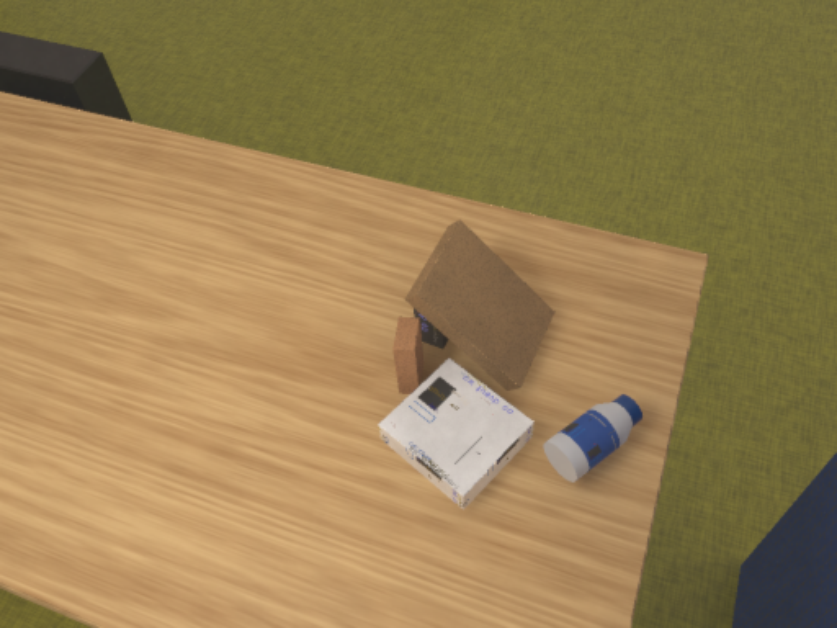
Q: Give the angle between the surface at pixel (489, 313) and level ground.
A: 42 deg
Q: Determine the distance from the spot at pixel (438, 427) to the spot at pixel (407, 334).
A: 0.091 m
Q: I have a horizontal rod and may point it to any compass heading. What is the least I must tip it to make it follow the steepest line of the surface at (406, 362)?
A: 90 deg
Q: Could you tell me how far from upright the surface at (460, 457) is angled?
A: 90 deg
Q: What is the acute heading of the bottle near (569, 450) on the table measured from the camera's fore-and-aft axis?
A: 57 deg
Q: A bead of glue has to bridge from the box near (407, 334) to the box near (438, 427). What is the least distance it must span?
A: 0.006 m
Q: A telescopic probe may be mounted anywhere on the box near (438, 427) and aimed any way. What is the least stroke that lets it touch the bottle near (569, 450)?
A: 0.019 m
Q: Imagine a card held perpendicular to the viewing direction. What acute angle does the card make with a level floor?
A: 36 deg
